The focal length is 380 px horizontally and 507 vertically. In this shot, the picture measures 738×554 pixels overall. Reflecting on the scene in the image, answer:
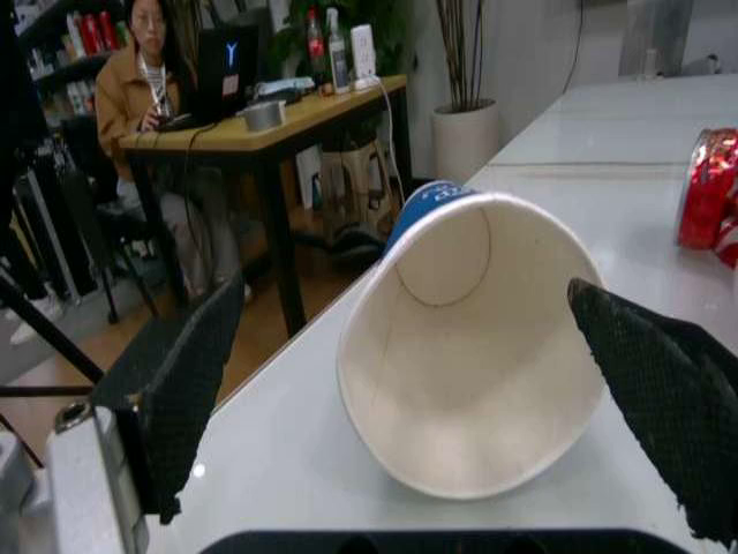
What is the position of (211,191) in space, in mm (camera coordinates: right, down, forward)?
(-719, -310, 1743)

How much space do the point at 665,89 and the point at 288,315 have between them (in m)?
1.008

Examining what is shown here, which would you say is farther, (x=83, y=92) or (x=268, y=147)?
(x=83, y=92)

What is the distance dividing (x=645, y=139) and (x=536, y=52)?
6.784 feet

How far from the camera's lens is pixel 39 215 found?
7.073 feet

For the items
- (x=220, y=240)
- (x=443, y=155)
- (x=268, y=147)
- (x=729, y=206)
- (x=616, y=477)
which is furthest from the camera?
(x=443, y=155)

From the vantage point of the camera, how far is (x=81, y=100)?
237.8cm

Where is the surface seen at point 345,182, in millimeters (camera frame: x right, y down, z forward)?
(-122, -438, 2264)

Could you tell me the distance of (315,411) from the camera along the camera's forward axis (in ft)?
0.602

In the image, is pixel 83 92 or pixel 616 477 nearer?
pixel 616 477

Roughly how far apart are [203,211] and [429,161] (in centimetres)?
170.4

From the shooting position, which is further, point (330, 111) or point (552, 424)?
point (330, 111)

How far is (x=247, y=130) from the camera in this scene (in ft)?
3.692

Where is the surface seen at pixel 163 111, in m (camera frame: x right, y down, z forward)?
(-0.970, -0.604, 1.780)

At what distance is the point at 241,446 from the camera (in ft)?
0.571

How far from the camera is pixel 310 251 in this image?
7.725ft

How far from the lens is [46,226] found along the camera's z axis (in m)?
2.175

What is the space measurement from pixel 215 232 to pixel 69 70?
4.682 ft

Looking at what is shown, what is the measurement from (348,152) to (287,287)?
45.12 inches

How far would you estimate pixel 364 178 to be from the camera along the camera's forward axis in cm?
223.1

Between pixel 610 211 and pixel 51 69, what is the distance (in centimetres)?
326.2

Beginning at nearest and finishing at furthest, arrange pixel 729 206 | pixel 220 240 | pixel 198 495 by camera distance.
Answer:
pixel 198 495 < pixel 729 206 < pixel 220 240

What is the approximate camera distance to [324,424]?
176 millimetres
